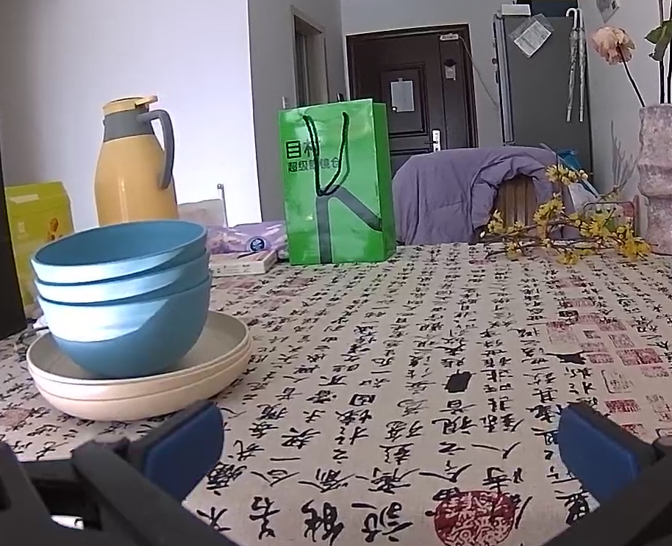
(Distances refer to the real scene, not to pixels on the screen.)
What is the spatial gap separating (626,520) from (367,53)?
5.463m

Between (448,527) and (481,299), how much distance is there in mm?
407

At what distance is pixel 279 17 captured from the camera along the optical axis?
3.510m

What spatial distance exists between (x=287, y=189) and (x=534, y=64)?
2752mm

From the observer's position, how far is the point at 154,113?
2.736ft

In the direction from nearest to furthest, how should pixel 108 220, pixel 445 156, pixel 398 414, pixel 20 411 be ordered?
pixel 398 414 → pixel 20 411 → pixel 108 220 → pixel 445 156

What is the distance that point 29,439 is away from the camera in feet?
1.175

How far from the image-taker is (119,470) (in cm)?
7.9

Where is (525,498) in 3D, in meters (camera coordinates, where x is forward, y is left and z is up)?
(0.249, -0.094, -0.115)

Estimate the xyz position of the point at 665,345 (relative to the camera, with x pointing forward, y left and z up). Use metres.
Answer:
(0.414, -0.286, -0.063)

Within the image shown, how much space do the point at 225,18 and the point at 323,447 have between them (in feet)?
10.661

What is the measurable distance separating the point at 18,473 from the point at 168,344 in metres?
0.332

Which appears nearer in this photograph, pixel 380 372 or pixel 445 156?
pixel 380 372

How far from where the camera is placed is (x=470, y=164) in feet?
4.986

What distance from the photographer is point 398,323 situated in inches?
22.39

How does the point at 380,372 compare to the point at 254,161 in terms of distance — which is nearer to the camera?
the point at 380,372

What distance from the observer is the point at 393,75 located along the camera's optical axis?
504.8 cm

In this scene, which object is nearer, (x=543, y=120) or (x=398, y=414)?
(x=398, y=414)

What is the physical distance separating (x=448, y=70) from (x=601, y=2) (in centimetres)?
270.2

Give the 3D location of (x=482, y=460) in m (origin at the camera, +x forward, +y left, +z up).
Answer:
(0.293, -0.083, -0.108)

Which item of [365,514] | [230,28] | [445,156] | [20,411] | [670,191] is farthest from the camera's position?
[230,28]

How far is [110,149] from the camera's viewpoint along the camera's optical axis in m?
0.829

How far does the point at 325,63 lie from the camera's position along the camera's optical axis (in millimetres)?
4569
